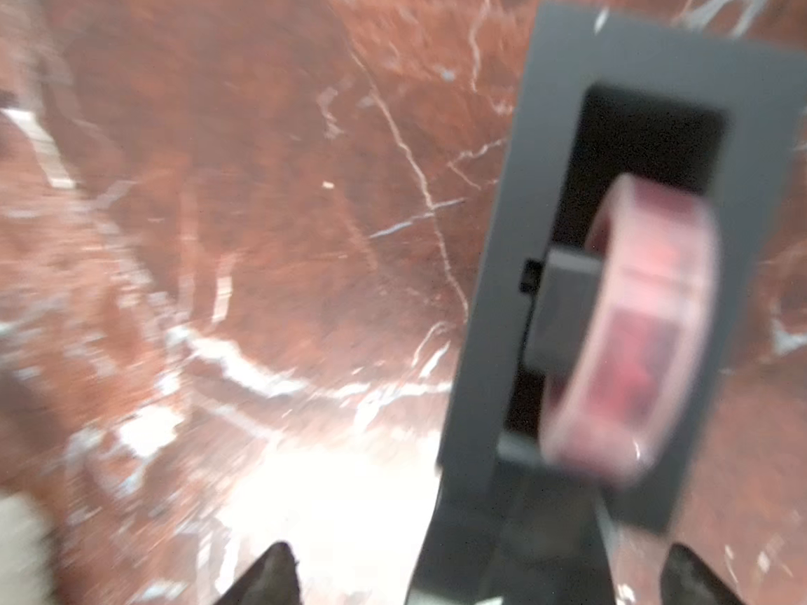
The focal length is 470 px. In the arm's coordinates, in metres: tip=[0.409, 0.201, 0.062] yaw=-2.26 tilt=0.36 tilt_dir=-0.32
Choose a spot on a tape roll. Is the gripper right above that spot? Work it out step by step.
Tape roll: pixel (613, 409)
Spot straight below the gripper: (477, 562)
Offset right in the image: about 0.022 m
Offset up in the image: about 0.038 m
Image right, in the arm's axes = (cos(yaw), sin(yaw)) = (cos(-2.26), sin(-2.26)) = (-0.636, -0.772)
Image up, in the arm's axes = (-sin(yaw), cos(yaw)) = (0.772, -0.636)
Move = offset right * image right + offset up * image up = 0.022 * (-0.636, -0.772) + 0.038 * (0.772, -0.636) = (0.015, -0.041) m
New position = tip + move = (0.409, 0.201) + (0.015, -0.041) = (0.424, 0.160) m
Length of the move = sqrt(0.015^2 + (-0.041)^2) = 0.044 m
Lined up (within 0.02 m)? 0.044 >= 0.02, so no
